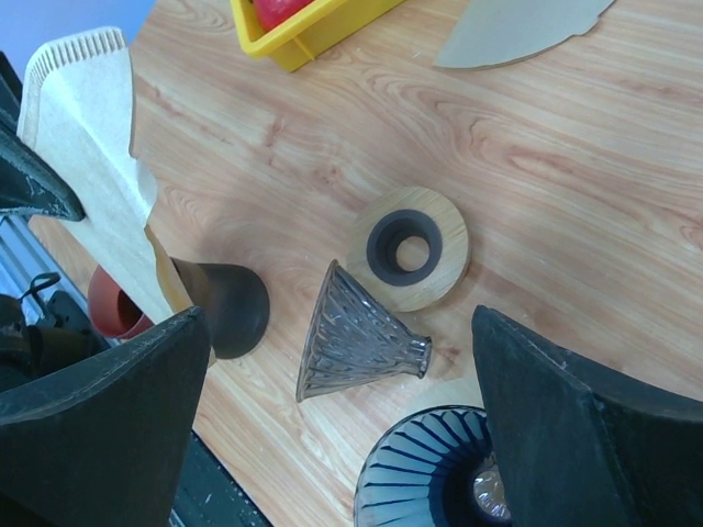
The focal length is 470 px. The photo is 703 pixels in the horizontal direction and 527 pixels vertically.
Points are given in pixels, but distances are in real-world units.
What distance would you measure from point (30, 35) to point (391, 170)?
1.727 ft

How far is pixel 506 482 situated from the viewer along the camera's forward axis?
0.386 feet

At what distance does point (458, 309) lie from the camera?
1.186 ft

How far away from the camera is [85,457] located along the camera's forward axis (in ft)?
0.26

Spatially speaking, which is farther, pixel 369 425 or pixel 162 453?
pixel 369 425

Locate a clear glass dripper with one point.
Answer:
[358, 335]

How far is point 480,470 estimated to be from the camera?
0.797 ft

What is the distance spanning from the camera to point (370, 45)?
0.45 m

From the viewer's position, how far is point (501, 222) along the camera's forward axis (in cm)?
36.1

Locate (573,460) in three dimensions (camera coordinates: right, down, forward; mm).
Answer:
(39, 35, 83)

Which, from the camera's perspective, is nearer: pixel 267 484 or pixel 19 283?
pixel 267 484

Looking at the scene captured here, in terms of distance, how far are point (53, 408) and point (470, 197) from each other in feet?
1.13

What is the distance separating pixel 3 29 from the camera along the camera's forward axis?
0.57 m

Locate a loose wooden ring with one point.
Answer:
(411, 248)

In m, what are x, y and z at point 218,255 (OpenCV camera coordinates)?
(-0.138, -0.009, 0.483)

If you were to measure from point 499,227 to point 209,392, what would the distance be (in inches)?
12.01

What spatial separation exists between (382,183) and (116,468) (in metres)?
0.35

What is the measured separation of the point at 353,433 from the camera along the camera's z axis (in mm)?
377

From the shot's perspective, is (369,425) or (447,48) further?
(447,48)
